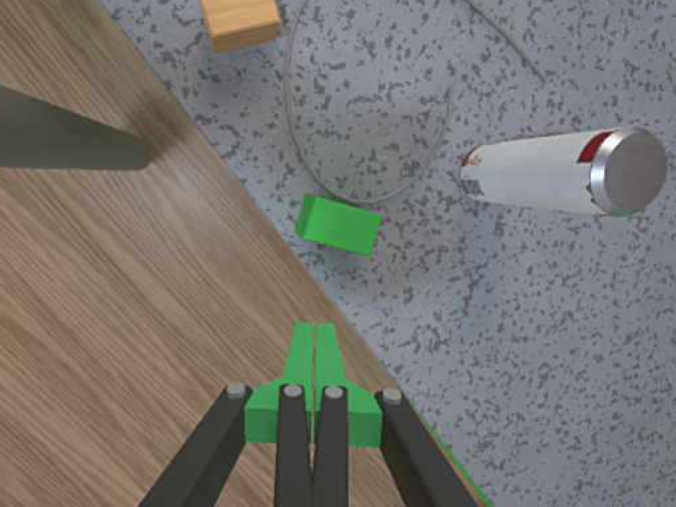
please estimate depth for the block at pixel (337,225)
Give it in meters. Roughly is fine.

0.28 m

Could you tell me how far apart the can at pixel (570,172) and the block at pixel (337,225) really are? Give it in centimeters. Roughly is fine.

15 cm

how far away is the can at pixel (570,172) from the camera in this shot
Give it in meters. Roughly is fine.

0.23 m

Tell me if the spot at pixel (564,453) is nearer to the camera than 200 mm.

no

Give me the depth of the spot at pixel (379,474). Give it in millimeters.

1269 mm

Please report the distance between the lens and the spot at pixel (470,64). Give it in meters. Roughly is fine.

0.32 m

